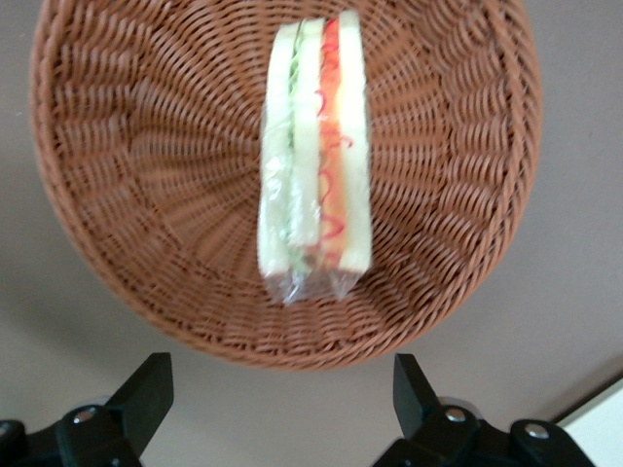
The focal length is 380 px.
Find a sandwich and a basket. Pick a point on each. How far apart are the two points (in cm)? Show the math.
Sandwich: pixel (317, 146), depth ~ 16.9 cm
Basket: pixel (127, 195), depth ~ 26.8 cm
Difference across the image ~ 13.5 cm
Depth difference = 26.8 - 16.9 = 9.9 cm
Straight-line distance = sqrt(difference across the image**2 + depth difference**2) = sqrt(13.5**2 + 9.9**2) = 16.7 cm
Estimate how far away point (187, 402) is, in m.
0.349
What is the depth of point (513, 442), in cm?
9.4
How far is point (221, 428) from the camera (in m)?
0.357
